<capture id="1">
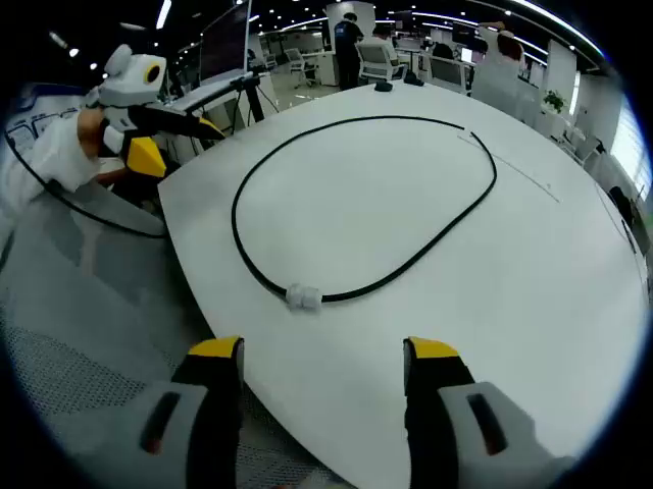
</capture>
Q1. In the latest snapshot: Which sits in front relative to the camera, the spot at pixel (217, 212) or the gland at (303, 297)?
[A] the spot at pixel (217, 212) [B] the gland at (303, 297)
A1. [B]

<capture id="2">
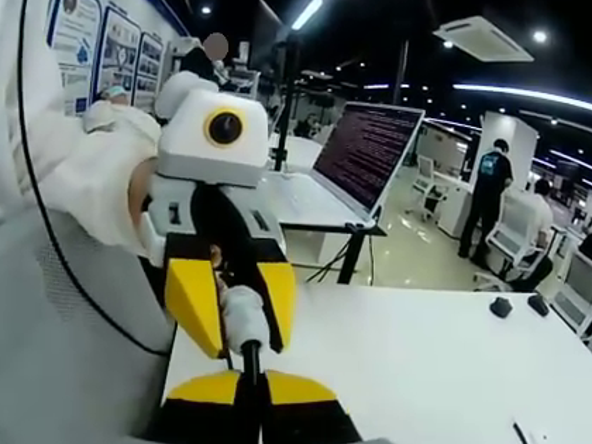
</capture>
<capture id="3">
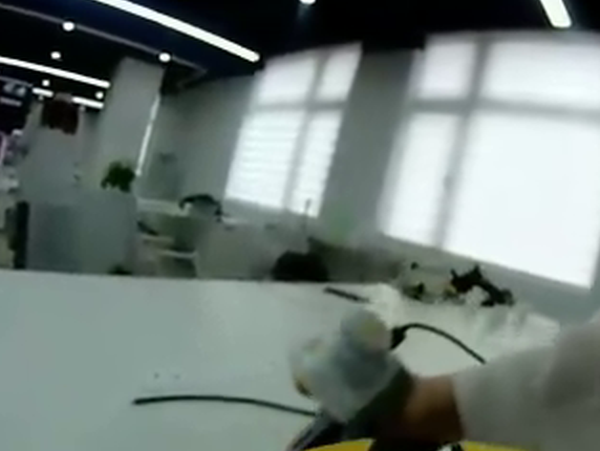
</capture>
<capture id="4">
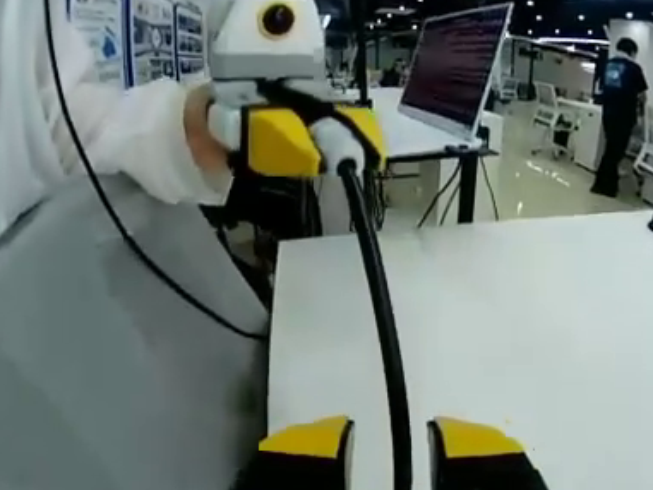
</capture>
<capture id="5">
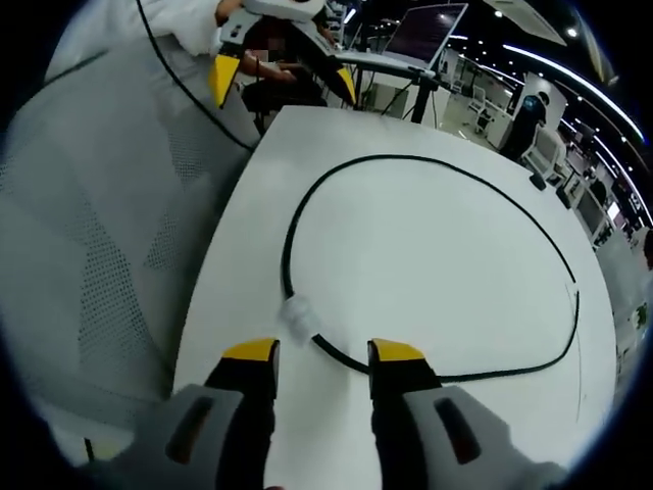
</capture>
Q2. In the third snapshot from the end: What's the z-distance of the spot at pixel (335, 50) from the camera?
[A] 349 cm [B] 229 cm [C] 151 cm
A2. [A]

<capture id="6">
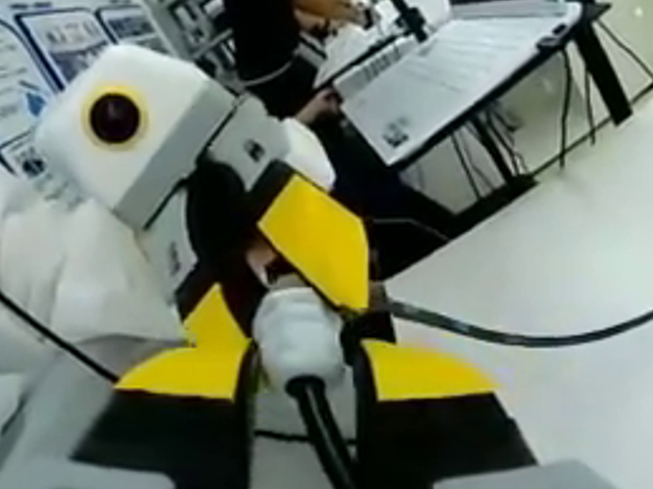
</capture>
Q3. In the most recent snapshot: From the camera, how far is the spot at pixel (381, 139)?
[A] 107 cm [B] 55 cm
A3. [B]

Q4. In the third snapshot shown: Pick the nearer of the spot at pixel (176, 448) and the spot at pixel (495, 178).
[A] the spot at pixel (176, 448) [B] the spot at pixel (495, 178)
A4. [A]

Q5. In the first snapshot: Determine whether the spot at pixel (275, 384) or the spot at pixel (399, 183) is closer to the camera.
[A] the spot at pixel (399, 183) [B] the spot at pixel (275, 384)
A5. [B]

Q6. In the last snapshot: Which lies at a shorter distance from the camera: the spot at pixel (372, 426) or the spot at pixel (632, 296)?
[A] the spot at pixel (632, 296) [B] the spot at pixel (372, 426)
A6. [B]

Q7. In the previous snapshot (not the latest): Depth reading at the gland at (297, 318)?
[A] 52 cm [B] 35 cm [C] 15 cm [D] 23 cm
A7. [C]

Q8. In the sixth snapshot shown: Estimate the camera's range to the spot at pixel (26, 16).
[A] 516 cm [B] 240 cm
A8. [B]

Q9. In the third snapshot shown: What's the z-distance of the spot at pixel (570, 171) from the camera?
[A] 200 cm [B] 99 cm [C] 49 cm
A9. [A]

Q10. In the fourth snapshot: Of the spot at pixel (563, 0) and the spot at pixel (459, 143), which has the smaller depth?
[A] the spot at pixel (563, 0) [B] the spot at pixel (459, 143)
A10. [B]

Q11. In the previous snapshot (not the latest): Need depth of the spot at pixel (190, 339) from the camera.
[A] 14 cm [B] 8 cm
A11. [A]

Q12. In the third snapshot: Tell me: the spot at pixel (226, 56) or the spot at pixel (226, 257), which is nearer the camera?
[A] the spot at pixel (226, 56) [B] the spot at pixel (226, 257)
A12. [B]

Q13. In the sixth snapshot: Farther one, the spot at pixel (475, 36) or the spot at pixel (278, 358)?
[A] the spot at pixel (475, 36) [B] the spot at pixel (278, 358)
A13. [A]

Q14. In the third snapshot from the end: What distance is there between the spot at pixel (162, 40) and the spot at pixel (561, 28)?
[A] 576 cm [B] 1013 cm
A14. [A]

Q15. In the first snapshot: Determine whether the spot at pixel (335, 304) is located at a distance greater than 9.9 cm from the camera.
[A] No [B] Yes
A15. [B]

